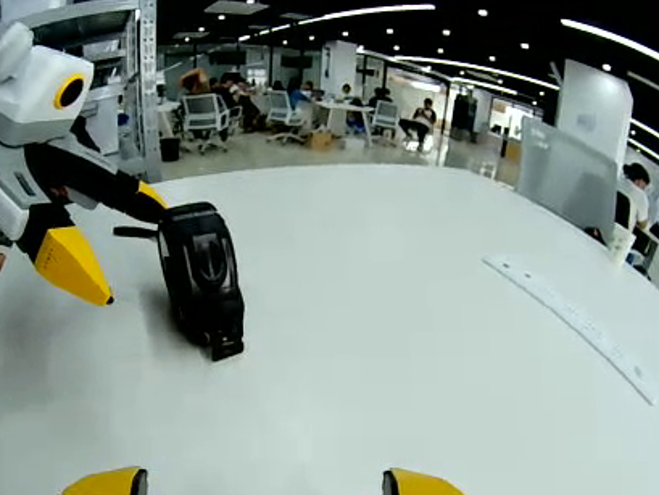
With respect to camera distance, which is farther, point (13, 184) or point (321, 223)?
point (321, 223)

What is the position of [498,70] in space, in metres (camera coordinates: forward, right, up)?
(5.404, 3.386, 3.512)

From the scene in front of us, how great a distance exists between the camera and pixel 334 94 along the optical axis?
565.4 centimetres

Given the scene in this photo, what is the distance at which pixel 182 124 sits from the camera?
416.2cm

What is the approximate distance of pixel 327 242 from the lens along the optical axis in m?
0.387

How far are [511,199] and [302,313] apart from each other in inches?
26.87

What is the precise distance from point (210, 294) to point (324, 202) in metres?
0.325

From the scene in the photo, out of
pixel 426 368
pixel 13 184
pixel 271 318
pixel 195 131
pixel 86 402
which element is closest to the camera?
pixel 13 184

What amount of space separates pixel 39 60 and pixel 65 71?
0.063 feet

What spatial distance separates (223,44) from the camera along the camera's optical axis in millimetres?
5221

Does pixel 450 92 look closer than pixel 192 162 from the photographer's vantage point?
No

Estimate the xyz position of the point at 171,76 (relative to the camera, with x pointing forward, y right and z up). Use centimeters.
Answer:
(488.7, -249.0, 305.7)

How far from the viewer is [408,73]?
5.905m

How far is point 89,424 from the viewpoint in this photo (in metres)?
0.140

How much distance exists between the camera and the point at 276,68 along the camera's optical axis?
5590 mm

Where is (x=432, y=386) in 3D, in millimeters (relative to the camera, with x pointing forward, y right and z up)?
(206, 71, -87)

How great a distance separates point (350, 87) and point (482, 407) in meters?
6.202

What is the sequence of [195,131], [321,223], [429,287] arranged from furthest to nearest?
[195,131]
[321,223]
[429,287]

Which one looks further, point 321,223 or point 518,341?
point 321,223

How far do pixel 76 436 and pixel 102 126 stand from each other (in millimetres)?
1201

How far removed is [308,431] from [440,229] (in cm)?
36.6

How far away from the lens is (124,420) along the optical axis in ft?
0.491

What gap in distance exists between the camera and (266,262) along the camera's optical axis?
0.337 metres
